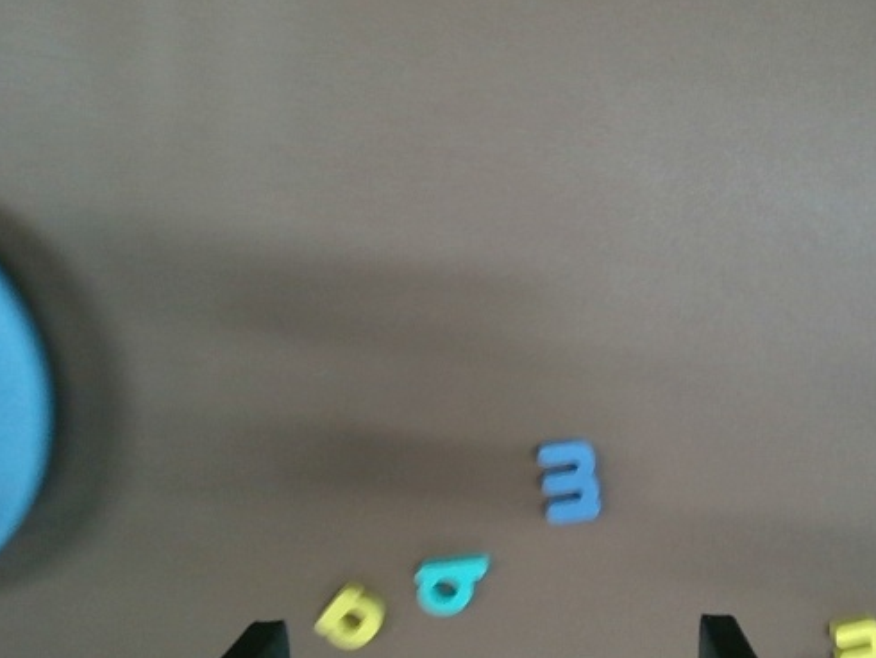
Operator: how to center the jaws on the round bright blue shallow plate seen at 6,362? left or right, up or down, how much
a: left: 21.9 centimeters, down: 5.4 centimeters b: left: 21.9 centimeters, up: 5.4 centimeters c: right: 21.9 centimeters, up: 5.4 centimeters d: right: 21.9 centimeters, down: 5.4 centimeters
Robot: b: left: 21.9 centimeters, up: 5.4 centimeters
Operator: In the approach direction, what's the distance between the fingertips and the round bright blue shallow plate seen at 6,362?
a: 8.2 centimeters b: 13.4 centimeters
Robot: b: 13.4 centimeters
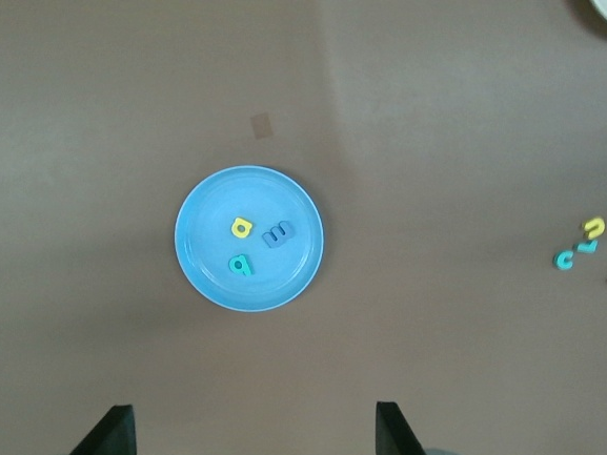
Operator: In the approach direction, what's the distance between the fingertips and the round bright blue shallow plate seen at 260,194?
a: 56.3 centimeters b: 39.5 centimeters
Robot: b: 39.5 centimeters
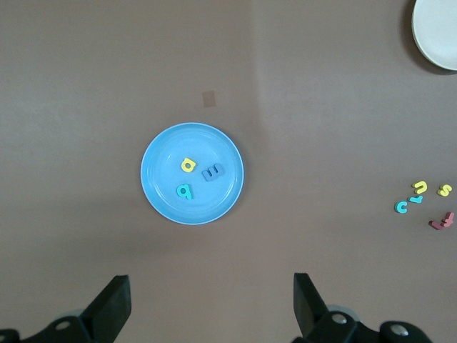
Operator: In the approach direction, what's the distance between the fingertips and the round bright blue shallow plate seen at 198,142?
a: 135.9 centimeters b: 39.2 centimeters c: 73.0 centimeters
Robot: b: 39.2 centimeters
